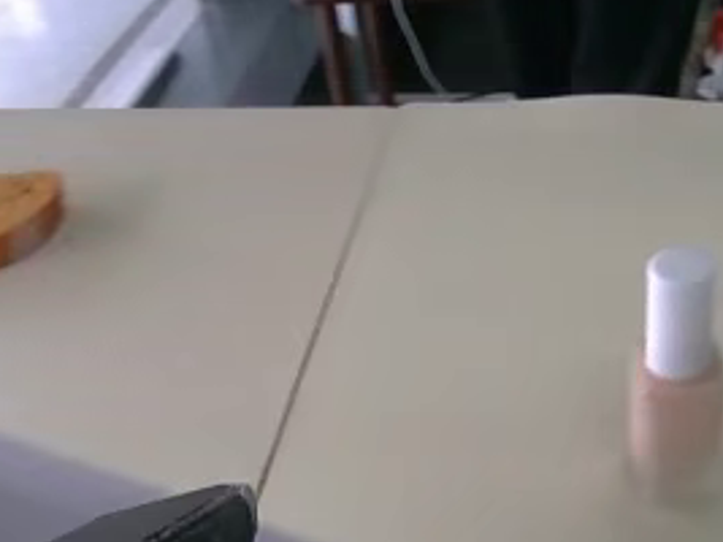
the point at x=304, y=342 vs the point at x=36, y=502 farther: The point at x=304, y=342
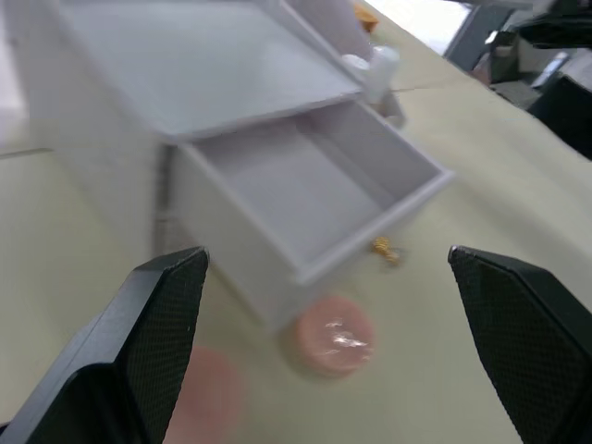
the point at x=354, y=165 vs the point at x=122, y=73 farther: The point at x=354, y=165
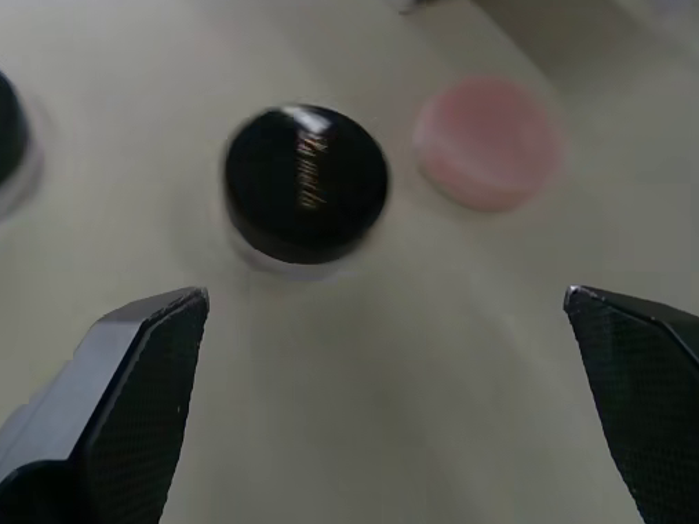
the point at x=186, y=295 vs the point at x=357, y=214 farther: The point at x=357, y=214
